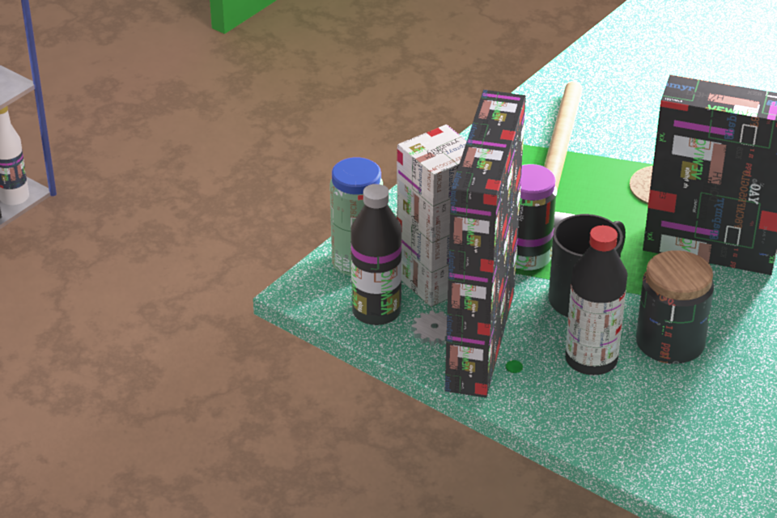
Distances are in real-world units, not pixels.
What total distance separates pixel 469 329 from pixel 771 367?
38.1 cm

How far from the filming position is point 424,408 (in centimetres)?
323.5

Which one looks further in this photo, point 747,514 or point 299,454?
point 299,454

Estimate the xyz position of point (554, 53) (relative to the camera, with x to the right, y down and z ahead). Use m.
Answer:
(0.379, -0.472, 4.133)

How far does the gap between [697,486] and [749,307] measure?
0.32 m

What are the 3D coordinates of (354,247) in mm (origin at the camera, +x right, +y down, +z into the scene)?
(-40, -14, 2136)

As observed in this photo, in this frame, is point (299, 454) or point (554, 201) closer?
point (554, 201)

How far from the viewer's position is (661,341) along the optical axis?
2118 millimetres

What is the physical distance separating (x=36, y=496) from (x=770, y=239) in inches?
56.02

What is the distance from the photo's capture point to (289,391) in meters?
3.27

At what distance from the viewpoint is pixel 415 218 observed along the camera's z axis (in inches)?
85.37

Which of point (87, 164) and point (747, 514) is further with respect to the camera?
point (87, 164)

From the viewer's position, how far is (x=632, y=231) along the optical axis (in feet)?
7.67

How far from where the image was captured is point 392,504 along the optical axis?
3.06 m

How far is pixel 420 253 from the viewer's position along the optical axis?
2.19 metres

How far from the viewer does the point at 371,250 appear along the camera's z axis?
2.12m

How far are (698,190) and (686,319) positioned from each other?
20.6cm

